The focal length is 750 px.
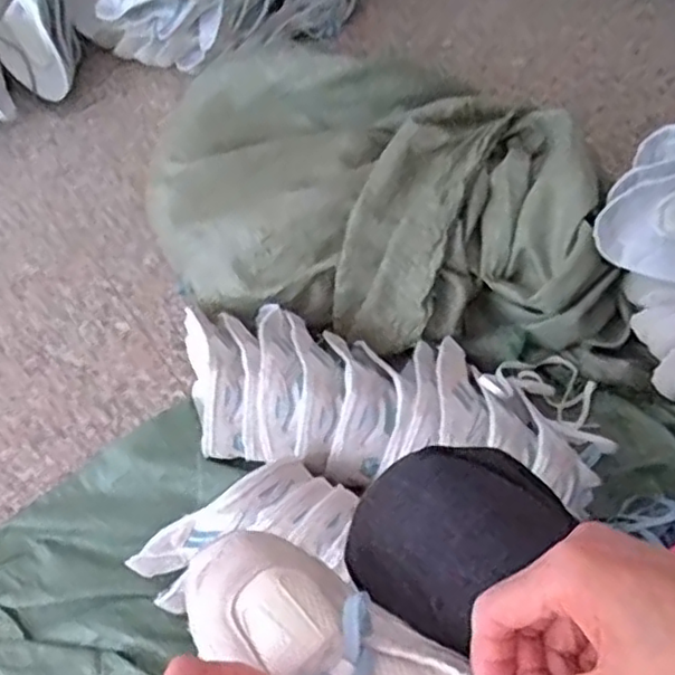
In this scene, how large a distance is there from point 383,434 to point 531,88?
0.82 metres

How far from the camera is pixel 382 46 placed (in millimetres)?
1419

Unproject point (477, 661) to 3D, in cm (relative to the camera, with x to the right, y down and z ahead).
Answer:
(6.2, 14.2, 32.2)

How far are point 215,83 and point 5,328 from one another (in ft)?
1.53

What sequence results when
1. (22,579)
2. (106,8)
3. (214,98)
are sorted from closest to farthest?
(22,579)
(214,98)
(106,8)

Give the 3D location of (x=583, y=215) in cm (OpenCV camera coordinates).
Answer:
(29.6, -14.7, 89.9)

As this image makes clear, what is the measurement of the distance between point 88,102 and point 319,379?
0.82 meters

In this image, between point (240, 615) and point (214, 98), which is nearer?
point (240, 615)

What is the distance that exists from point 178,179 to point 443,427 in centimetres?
48.1

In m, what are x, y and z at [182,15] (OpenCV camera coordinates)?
(-0.255, -0.532, 1.265)

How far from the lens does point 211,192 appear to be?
3.194ft

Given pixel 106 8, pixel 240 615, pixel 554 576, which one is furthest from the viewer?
pixel 106 8

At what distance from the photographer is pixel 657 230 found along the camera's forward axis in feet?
2.89

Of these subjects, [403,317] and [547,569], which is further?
[403,317]

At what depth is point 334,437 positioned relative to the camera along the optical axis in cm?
83.4

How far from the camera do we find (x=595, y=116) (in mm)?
1322

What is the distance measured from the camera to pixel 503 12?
1425 mm

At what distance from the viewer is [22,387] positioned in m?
1.04

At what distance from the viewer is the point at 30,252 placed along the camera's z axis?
3.896 ft

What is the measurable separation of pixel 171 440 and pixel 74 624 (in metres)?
0.23

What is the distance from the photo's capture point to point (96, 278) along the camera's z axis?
3.766 feet

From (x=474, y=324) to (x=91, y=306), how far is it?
1.842 feet

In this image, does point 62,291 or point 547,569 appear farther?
point 62,291
